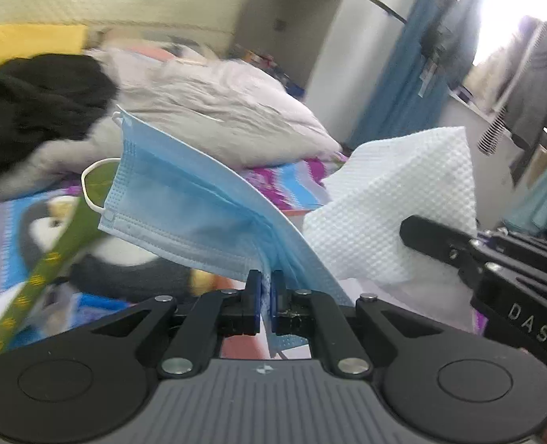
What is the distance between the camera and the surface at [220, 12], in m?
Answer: Around 1.532 metres
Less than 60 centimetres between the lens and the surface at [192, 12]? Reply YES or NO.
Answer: NO
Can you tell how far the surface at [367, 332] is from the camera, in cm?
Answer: Around 8.3 centimetres
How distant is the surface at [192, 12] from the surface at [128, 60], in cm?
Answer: Around 93.9 centimetres
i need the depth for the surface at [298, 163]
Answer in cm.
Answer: Around 85.2 centimetres
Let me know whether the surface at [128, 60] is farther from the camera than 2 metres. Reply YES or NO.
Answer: NO
